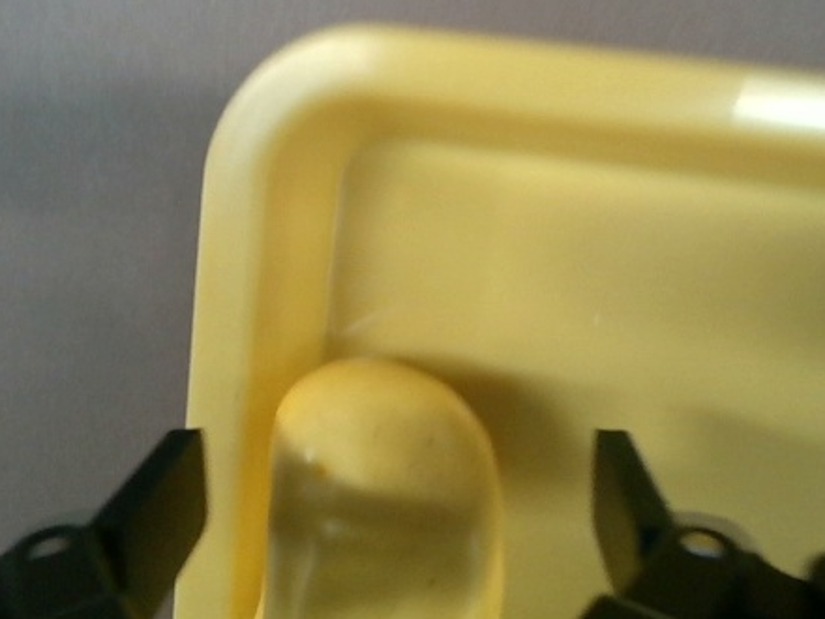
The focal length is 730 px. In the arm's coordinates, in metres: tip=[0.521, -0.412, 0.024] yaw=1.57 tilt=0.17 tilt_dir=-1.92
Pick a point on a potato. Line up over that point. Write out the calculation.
Potato: pixel (387, 501)
Where the gripper would land: (400, 483)
Offset right in the picture ≈ -0.001 m
Offset up in the picture ≈ -0.001 m
Picture right, in the arm's axes = (cos(yaw), sin(yaw)) = (cos(1.57), sin(1.57)) = (0.001, 1.000)
Picture up, in the arm's axes = (-sin(yaw), cos(yaw)) = (-1.000, 0.001)
Move = offset right * picture right + offset up * picture up = -0.001 * (0.001, 1.000) + (-0.001) * (-1.000, 0.001) = (0.001, -0.001) m
New position = tip + move = (0.521, -0.412) + (0.001, -0.001) = (0.522, -0.413) m
Length of the move = sqrt(0.001^2 + (-0.001)^2) = 0.001 m
Lined up before the move (within 0.02 m)? 0.001 < 0.02, so yes
